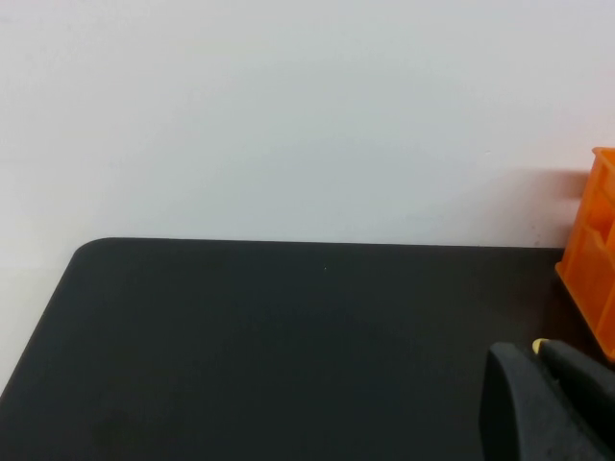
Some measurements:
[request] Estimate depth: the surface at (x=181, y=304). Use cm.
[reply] 52.9 cm
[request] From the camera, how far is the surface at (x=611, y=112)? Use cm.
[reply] 54.9 cm
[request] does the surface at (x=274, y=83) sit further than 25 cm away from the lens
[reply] yes
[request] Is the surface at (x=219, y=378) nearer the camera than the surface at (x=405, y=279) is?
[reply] yes
